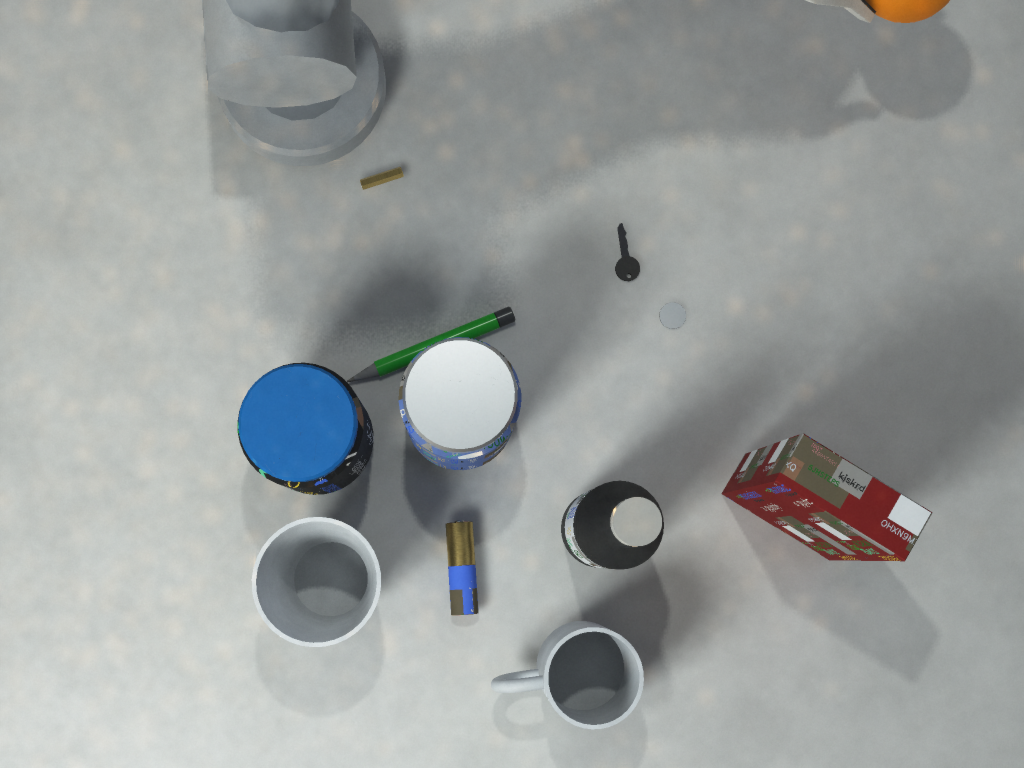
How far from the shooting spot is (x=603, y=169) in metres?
1.099

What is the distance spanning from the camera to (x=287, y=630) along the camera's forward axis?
94.9 cm

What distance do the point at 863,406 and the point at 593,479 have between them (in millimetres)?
223

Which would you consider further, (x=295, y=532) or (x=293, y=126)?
(x=293, y=126)

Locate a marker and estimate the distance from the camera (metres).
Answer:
(409,352), 1.061 metres

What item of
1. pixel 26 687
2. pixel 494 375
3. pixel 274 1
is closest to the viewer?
pixel 274 1

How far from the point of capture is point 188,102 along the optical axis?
1093 millimetres

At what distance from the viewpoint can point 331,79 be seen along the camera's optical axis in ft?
3.052

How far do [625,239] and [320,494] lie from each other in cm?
31.3

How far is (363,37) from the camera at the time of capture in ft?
3.506

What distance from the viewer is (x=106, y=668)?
3.397 feet

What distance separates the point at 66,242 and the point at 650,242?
46.2cm

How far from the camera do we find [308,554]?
3.437 feet

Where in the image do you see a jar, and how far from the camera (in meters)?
(305, 429), 0.927 meters

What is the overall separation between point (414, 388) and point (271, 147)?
260 mm

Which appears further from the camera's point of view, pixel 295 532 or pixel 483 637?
pixel 483 637

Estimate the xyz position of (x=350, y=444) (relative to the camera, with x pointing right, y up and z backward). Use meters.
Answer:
(-0.110, -0.041, -0.928)

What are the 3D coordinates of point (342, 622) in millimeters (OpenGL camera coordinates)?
(-124, -175, -1000)

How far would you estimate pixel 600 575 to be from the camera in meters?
1.058
